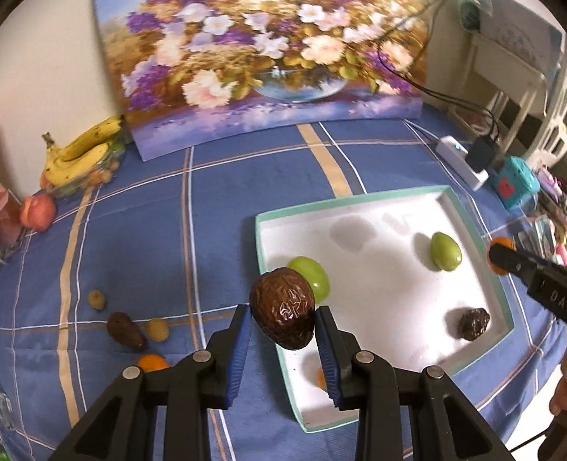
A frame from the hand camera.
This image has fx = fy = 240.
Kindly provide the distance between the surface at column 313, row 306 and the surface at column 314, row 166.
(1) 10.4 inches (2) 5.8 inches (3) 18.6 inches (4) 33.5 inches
1
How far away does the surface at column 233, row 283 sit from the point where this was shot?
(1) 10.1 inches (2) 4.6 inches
1
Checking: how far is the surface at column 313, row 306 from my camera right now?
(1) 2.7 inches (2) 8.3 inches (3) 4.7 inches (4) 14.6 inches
3
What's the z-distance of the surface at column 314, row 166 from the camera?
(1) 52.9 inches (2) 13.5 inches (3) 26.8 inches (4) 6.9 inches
2
